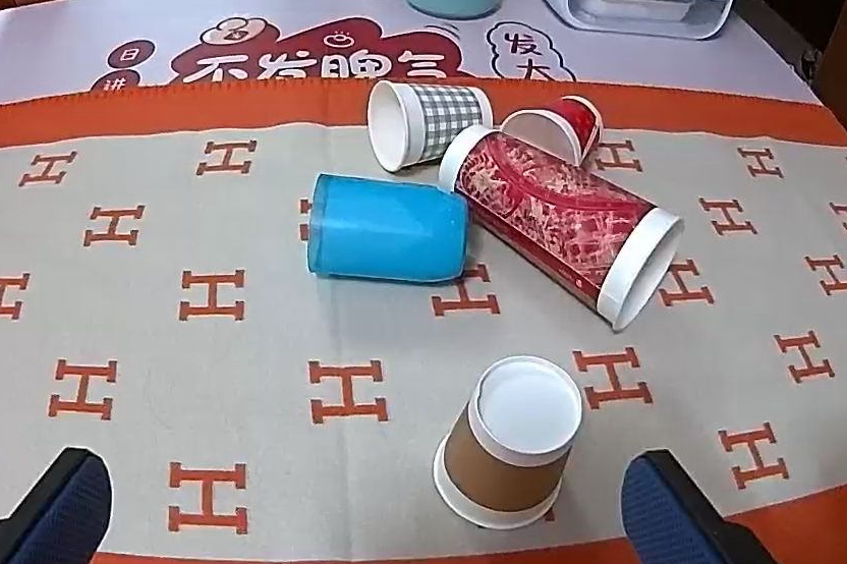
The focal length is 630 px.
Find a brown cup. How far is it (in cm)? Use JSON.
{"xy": [501, 461], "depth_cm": 29.7}
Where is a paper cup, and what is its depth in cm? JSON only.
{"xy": [415, 121], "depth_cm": 49.7}
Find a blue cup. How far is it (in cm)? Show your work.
Pixel: (364, 231)
Endpoints: (309, 224), (465, 237)
Apparent size = √((465 - 309)² + (237 - 224)²) = 157 px
Physical size ≈ 10.7 cm
Distance from the camera = focal length · physical size / apparent size = 630 · 10.7 / 157 = 42.9 cm
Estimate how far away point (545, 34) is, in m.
0.727
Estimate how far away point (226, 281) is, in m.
0.468
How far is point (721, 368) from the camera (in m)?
0.414
